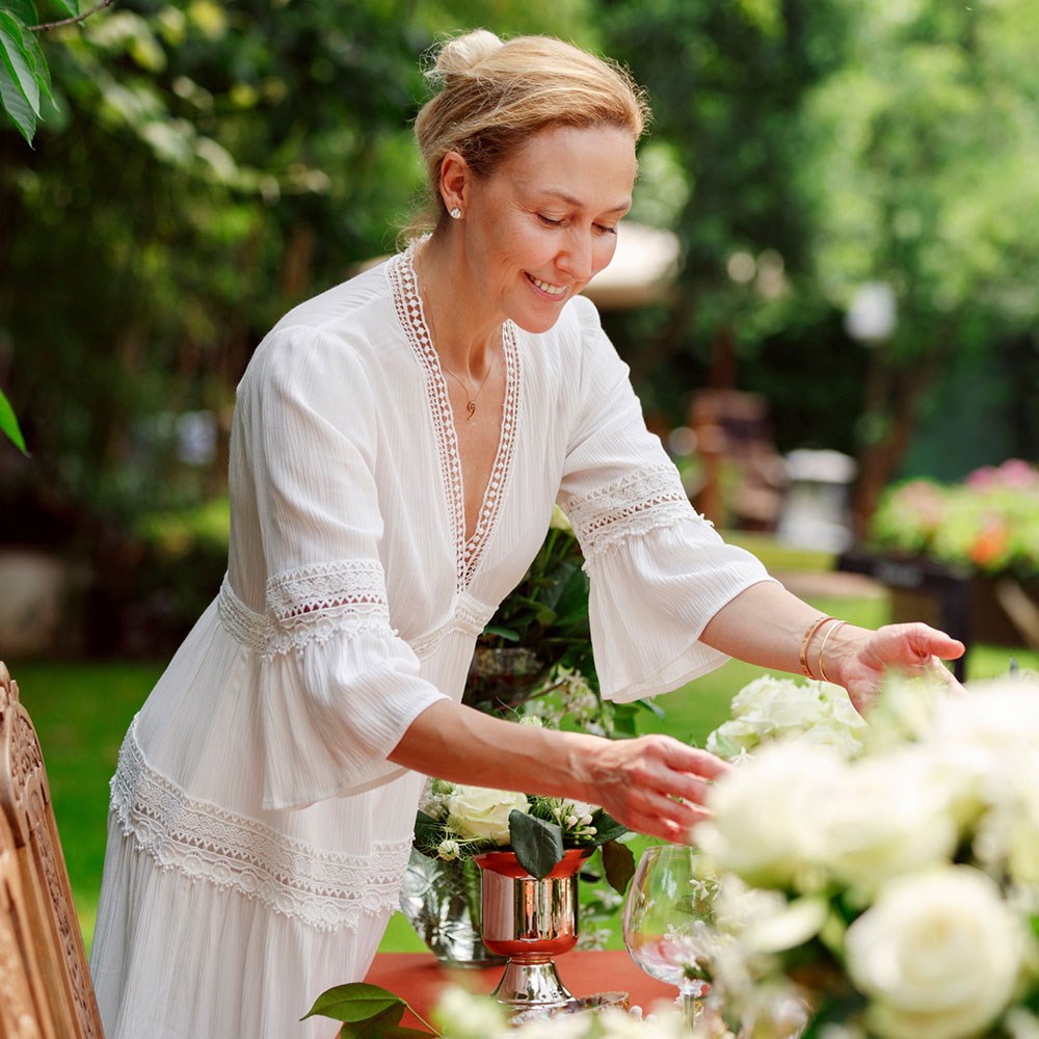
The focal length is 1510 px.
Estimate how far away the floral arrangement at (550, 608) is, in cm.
226.0
